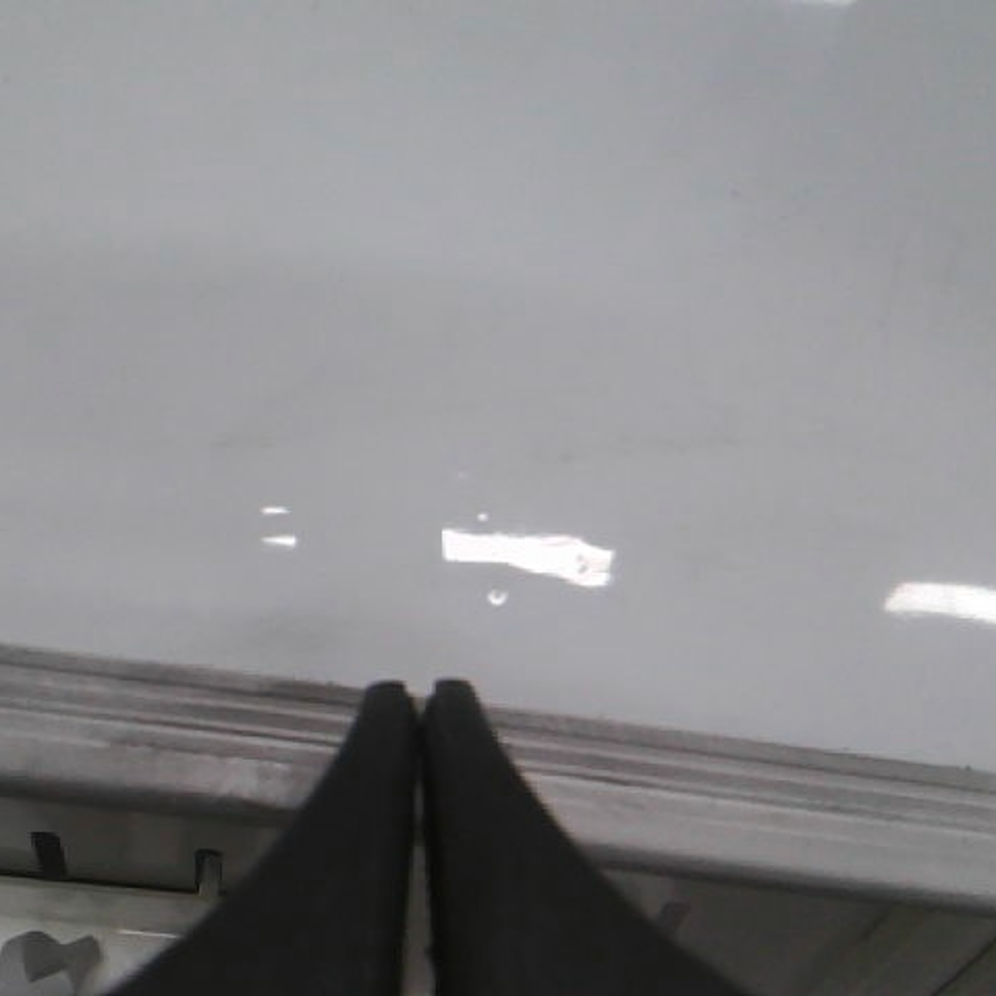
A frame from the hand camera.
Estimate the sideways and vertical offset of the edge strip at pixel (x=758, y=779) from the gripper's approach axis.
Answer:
Right 4.9cm, down 2.7cm.
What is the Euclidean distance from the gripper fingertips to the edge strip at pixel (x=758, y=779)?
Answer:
6.3cm.
